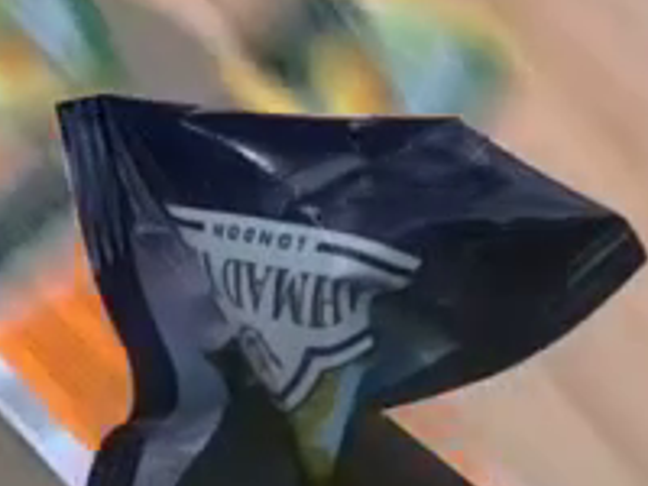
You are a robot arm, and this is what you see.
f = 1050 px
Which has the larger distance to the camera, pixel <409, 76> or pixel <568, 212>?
Of the pair pixel <409, 76> and pixel <568, 212>, the one farther out is pixel <409, 76>.
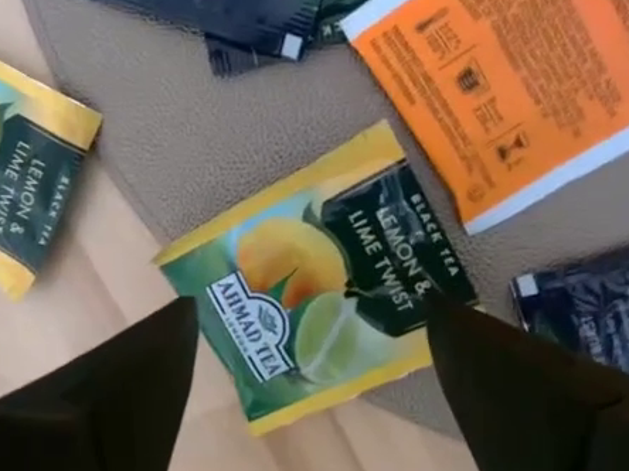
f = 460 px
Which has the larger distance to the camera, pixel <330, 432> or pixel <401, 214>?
Of the pair pixel <330, 432> and pixel <401, 214>, the one farther out is pixel <330, 432>.
